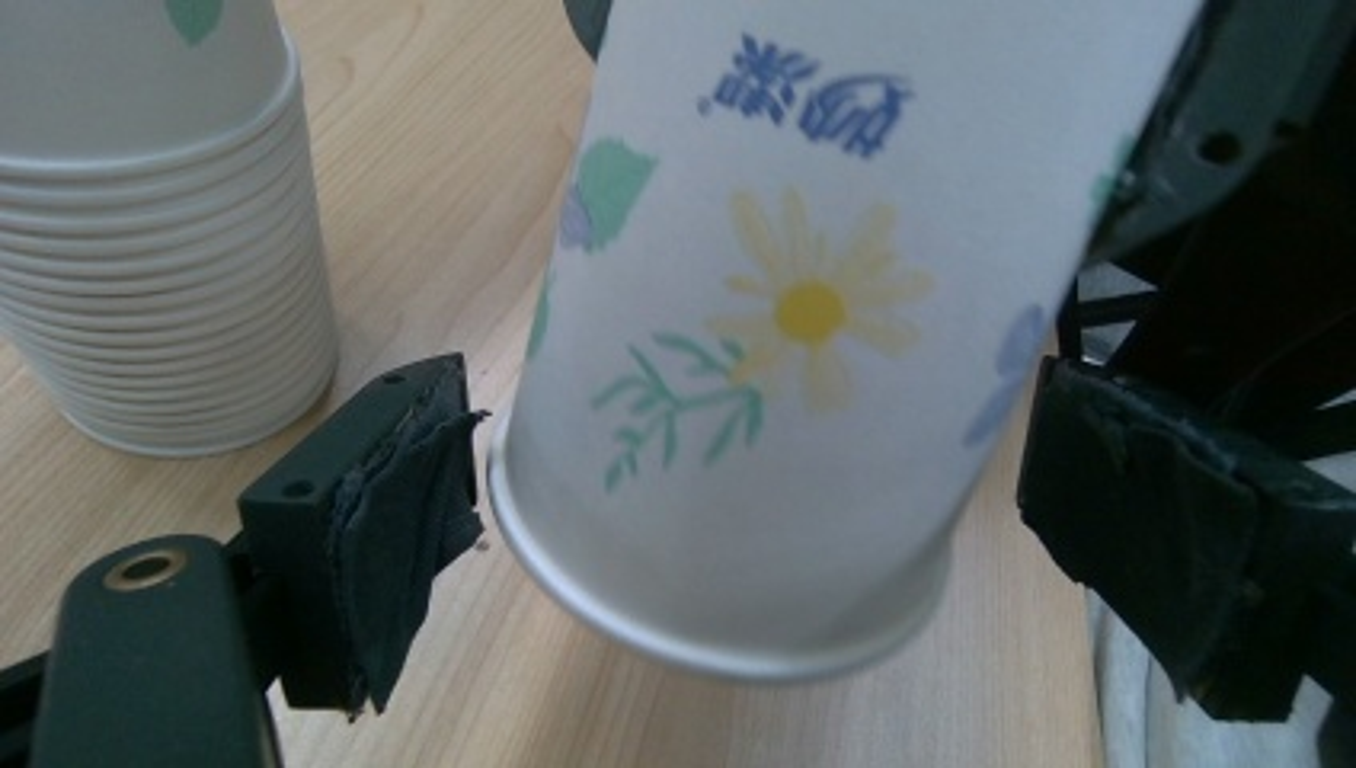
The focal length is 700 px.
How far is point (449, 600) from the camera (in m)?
0.180
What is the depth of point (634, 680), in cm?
18.1
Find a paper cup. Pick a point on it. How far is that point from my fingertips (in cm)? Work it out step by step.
Where the fingertips would meet: pixel (740, 424), depth ≈ 11.2 cm
Paper cup: pixel (849, 161), depth ≈ 6.4 cm
Forward = object depth - fingertip depth = 6.4 - 11.2 = -4.8 cm
Right of the fingertips ≈ 0.5 cm
Down from the fingertips ≈ -2.7 cm
Distance = √(forward² + right² + down²) = √((-4.8)² + 0.5² + (-2.7)²) = 5.5 cm
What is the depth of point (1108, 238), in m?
0.067
